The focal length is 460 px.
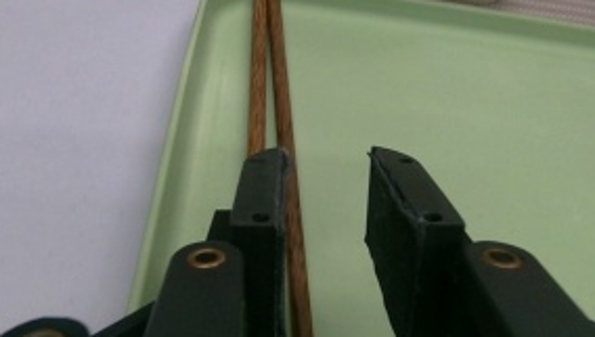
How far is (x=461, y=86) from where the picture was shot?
217 millimetres

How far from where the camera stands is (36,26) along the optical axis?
7.55 inches

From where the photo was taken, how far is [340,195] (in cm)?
16.1

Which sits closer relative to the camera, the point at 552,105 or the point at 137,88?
the point at 137,88

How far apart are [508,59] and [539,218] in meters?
0.105

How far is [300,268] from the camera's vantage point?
136mm

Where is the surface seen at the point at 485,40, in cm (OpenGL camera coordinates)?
(10.2, 7.0, -24.9)

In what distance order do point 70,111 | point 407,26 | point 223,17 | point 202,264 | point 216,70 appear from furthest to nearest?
point 407,26 > point 223,17 > point 216,70 > point 70,111 > point 202,264

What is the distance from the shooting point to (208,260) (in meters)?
0.070

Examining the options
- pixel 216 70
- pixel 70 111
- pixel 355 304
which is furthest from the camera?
pixel 216 70

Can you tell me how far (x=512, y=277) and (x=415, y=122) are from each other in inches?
5.28

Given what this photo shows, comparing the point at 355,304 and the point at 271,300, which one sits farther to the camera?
the point at 355,304

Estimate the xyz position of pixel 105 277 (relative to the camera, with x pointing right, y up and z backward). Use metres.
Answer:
(-0.055, -0.031, -0.127)

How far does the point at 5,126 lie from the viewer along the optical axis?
0.506 ft

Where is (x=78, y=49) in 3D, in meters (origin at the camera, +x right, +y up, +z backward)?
(-0.093, 0.051, -0.187)

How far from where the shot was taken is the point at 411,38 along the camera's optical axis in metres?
0.237

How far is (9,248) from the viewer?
0.127 m

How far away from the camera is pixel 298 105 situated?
0.187 m

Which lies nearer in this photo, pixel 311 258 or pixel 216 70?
pixel 311 258

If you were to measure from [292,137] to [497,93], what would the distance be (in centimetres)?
11.1

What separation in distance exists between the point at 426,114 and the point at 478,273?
141 mm

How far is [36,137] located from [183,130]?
5.1cm

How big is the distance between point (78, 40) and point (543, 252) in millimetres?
201
